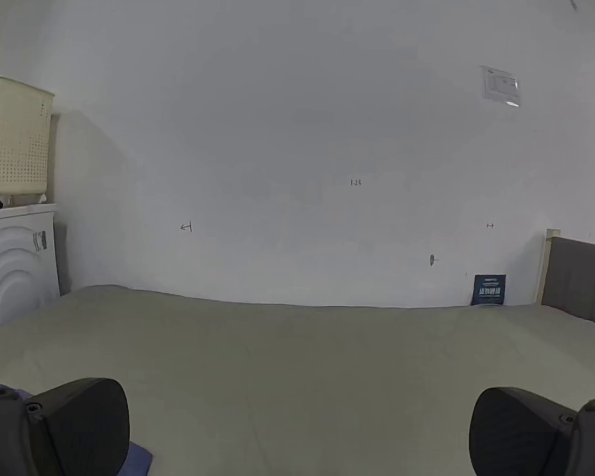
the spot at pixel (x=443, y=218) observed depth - 44.1 inches
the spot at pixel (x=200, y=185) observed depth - 43.4 inches
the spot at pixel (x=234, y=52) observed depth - 40.6 inches
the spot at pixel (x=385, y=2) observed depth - 39.3 inches
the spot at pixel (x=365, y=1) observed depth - 39.3 inches
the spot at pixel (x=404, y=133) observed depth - 42.5 inches
